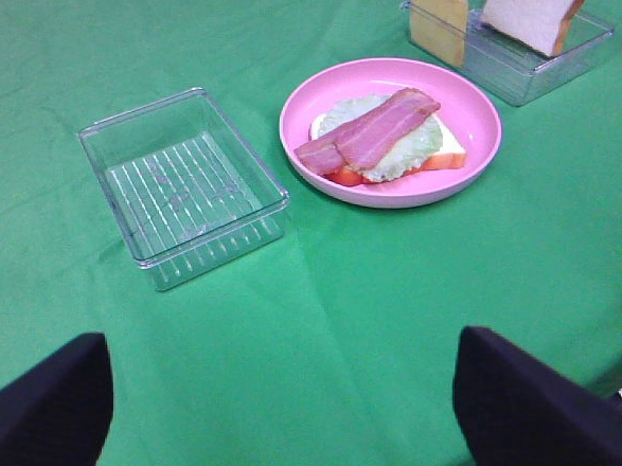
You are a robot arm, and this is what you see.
[INFO] the bacon strip located at 357,145 left/right of gripper: right
[INFO] forward gap from the gripper tips along the approach axis to the bacon strip located at 357,145: 15.1 inches
